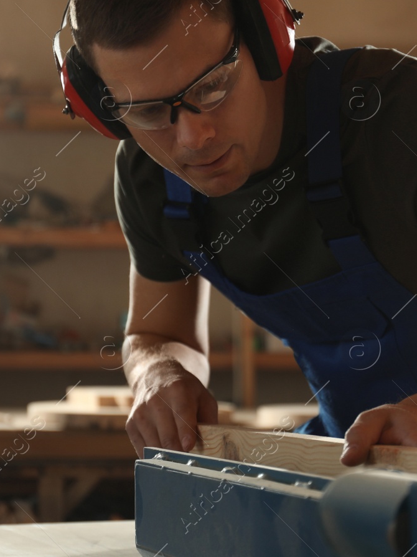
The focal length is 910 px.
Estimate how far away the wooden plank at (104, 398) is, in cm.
316.8
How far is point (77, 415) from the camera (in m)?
3.059
